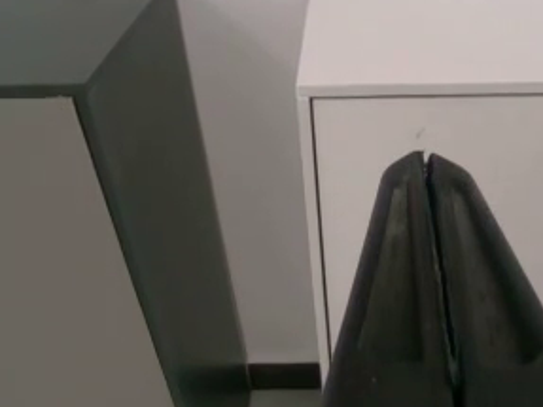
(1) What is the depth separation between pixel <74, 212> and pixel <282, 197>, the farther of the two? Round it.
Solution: roughly 32 centimetres
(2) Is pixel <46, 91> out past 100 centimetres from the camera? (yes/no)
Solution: no
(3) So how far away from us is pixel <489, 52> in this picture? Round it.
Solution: roughly 51 centimetres
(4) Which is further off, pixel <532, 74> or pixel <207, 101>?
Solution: pixel <207, 101>
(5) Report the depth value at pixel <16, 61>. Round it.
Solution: roughly 56 centimetres
